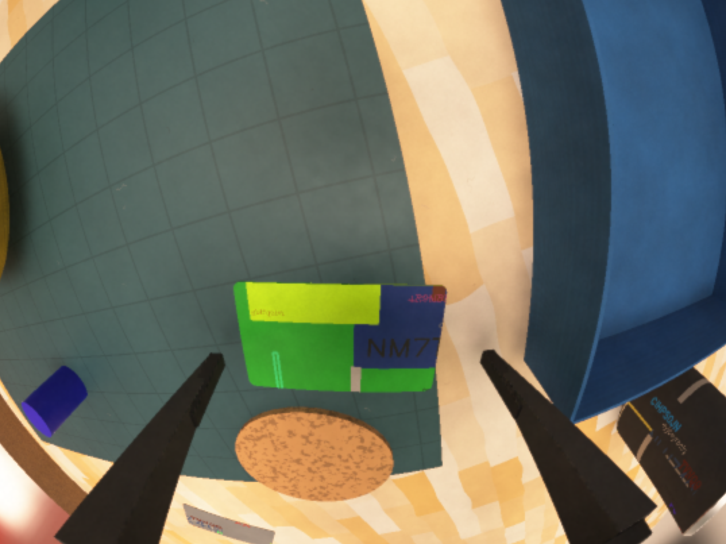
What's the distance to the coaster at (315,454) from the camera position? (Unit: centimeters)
15 cm
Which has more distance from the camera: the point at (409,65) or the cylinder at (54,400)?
the cylinder at (54,400)
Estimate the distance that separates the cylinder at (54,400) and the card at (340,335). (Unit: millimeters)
190 mm
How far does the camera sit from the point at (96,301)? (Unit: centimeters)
13 cm
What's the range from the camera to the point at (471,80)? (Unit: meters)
0.10 m
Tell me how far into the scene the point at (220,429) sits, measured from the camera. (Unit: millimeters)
154 mm
